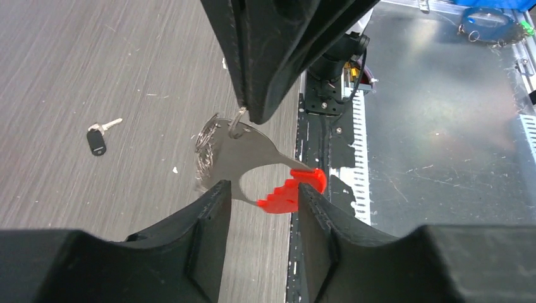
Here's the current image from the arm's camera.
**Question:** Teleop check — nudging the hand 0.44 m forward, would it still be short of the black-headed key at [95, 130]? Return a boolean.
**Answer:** false

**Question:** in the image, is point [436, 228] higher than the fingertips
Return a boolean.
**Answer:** false

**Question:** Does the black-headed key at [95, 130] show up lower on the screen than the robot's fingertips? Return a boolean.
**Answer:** false

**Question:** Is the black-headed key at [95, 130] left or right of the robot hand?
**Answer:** left

